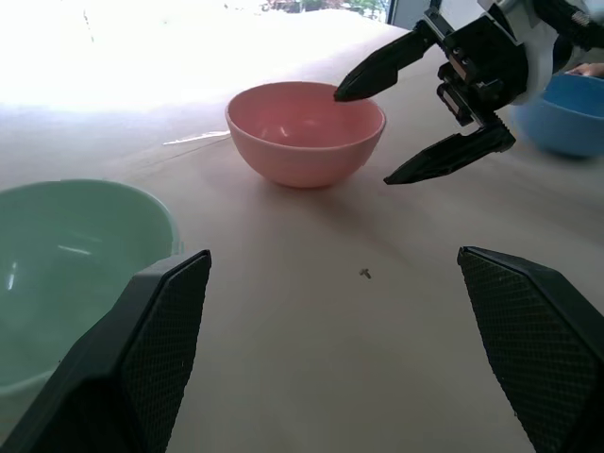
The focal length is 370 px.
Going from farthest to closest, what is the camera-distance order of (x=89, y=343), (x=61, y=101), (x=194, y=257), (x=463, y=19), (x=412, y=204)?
(x=61, y=101)
(x=412, y=204)
(x=463, y=19)
(x=194, y=257)
(x=89, y=343)

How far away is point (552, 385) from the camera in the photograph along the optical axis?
0.065 m

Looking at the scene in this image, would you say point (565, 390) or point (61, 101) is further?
point (61, 101)

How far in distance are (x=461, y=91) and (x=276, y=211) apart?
154mm

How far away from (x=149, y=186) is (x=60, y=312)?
0.138 meters

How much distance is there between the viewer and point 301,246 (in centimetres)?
26.4

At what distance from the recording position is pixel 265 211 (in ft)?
0.960

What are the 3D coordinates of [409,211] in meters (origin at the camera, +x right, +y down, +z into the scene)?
(0.086, -0.013, 0.299)

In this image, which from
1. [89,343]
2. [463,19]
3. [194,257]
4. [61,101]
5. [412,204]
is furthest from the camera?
[61,101]

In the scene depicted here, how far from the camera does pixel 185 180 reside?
321 millimetres

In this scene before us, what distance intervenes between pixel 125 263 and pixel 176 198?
9.4cm

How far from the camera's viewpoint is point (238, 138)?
27.6cm

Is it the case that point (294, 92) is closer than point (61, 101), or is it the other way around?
point (294, 92)

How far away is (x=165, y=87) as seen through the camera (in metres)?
0.487

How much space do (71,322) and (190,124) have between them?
26.7 centimetres

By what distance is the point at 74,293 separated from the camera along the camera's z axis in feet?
0.682

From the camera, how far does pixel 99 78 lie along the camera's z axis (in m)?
0.499

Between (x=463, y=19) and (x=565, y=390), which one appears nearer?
(x=565, y=390)

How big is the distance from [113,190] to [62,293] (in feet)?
0.213

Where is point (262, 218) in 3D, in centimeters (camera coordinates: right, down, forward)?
(-3.0, -0.8, 28.5)

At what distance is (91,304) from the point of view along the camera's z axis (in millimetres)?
204

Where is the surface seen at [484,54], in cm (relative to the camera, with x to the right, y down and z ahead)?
(10.6, -10.1, 21.4)

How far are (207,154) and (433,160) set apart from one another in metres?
0.215
